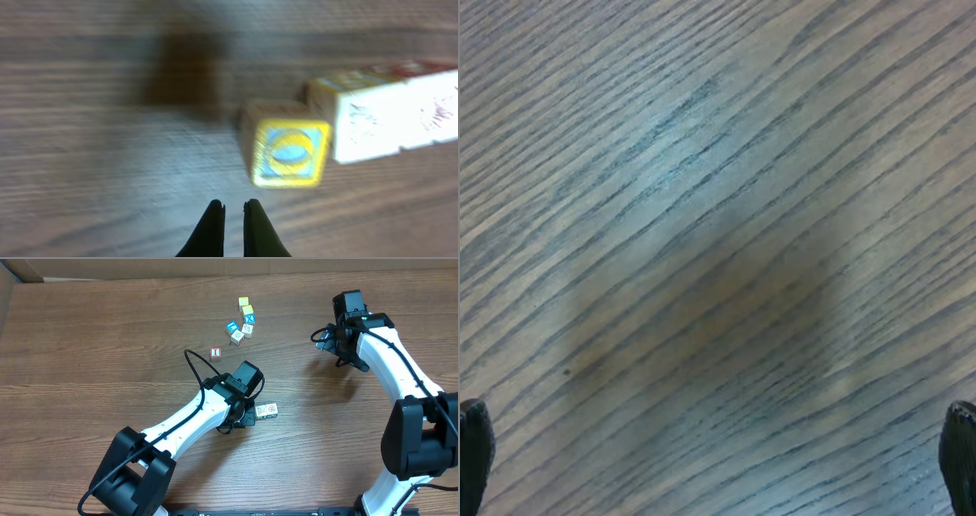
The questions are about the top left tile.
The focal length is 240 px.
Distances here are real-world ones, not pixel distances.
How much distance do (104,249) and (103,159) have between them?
0.061 meters

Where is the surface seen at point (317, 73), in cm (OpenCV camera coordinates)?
(4.4, -2.7, 11.7)

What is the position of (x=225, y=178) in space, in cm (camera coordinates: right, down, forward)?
(-0.2, 2.8, 13.4)

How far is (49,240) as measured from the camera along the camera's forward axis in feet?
0.444

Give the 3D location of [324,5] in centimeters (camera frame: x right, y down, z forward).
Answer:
(4.3, -5.5, 10.6)

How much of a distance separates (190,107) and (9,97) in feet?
0.257

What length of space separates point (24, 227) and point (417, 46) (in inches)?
8.91

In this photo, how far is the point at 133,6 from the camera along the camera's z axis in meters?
0.098

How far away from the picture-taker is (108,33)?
0.329 feet

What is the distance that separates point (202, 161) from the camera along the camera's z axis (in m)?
0.128

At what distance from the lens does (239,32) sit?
0.106m

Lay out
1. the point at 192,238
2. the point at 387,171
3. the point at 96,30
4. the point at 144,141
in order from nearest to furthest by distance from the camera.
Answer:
the point at 192,238 < the point at 96,30 < the point at 144,141 < the point at 387,171

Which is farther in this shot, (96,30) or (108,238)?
(108,238)

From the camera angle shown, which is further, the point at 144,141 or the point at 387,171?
the point at 387,171

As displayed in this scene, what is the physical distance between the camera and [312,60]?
0.376 ft

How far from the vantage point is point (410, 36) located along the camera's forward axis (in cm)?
11.6

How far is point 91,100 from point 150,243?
0.297ft

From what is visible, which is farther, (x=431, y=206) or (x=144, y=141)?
(x=431, y=206)

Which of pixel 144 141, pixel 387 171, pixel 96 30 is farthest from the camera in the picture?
pixel 387 171

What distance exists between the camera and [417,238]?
0.172 m

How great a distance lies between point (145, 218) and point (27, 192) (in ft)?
0.197

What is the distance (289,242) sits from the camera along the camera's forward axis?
158 millimetres

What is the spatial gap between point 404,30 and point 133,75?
0.130 metres
